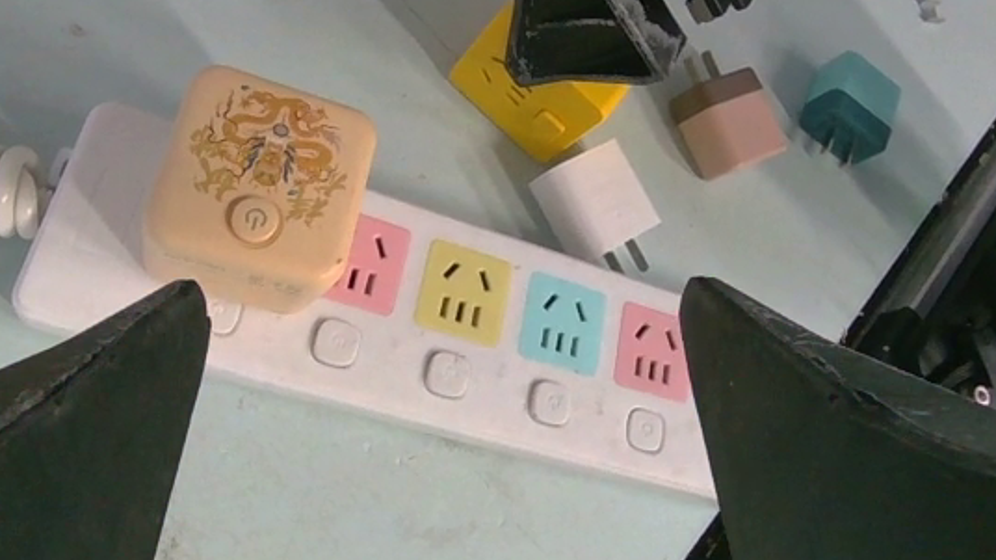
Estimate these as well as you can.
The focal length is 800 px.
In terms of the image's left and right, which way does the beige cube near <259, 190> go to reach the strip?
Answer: right
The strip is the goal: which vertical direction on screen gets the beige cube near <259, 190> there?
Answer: down
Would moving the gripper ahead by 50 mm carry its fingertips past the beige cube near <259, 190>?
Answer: no
